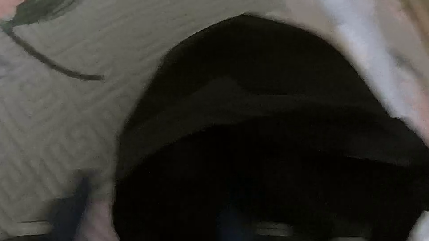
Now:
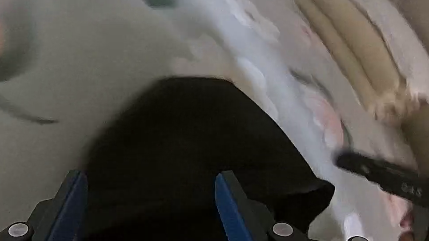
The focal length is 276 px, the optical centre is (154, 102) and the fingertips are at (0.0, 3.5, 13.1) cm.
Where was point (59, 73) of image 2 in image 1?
[114, 14]
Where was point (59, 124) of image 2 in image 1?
[105, 79]
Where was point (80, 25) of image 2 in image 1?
out of view
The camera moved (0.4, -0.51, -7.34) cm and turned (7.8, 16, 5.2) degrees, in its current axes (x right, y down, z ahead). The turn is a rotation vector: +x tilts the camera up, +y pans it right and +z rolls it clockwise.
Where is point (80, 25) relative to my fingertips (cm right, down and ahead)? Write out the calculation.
In image 1: out of view, so can't triangulate
Depth by eye ≈ 33.2 cm
Right of the camera ≈ -9.4 cm
Down from the camera ≈ -9.9 cm
Offset = (right, down, depth) - fingertips = (-9.4, -9.9, 33.2) - (0.0, 3.5, 13.1) = (-9.4, -13.4, 20.1) cm
Would the fingertips close on that exact spot? no
